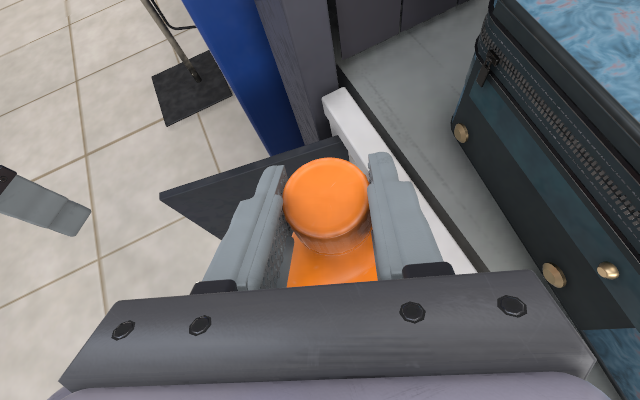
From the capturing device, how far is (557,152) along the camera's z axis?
256 millimetres

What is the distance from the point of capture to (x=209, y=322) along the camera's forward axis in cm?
6.4

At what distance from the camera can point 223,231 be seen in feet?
2.24

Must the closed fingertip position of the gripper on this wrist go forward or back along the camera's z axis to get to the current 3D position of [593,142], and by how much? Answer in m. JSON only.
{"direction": "forward", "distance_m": 0.068}

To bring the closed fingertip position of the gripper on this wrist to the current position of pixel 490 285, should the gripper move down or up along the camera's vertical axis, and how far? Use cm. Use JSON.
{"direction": "down", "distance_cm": 2.5}

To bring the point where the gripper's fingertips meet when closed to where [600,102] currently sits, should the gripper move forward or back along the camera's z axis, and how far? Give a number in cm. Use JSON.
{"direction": "forward", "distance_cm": 5.3}

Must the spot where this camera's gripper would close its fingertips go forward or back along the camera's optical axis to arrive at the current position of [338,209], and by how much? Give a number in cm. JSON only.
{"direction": "back", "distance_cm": 2.9}

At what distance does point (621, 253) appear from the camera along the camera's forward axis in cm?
23.1

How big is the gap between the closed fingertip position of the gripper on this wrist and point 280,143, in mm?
749

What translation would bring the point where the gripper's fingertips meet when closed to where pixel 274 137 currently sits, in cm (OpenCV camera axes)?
(-13.0, -16.4, 69.2)

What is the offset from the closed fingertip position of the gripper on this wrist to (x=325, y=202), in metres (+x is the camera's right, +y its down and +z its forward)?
(-0.003, 0.009, -0.027)

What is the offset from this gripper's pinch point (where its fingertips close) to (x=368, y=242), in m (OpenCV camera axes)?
(0.019, 0.029, 0.000)

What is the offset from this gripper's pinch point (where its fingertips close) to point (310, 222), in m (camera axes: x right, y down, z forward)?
(-0.009, 0.017, -0.029)

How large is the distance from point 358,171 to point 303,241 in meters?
0.04

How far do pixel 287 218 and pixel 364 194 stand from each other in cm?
3.3

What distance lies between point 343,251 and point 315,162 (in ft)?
0.14

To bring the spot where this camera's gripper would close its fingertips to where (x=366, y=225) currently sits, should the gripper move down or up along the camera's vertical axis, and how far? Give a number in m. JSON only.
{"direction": "down", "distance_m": 0.019}

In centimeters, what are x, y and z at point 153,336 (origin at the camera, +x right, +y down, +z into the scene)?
(-3.5, 2.8, 6.4)

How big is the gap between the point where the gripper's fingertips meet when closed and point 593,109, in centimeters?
20.2

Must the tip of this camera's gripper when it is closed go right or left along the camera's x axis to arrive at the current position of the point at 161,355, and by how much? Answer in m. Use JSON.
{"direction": "left", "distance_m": 0.036}
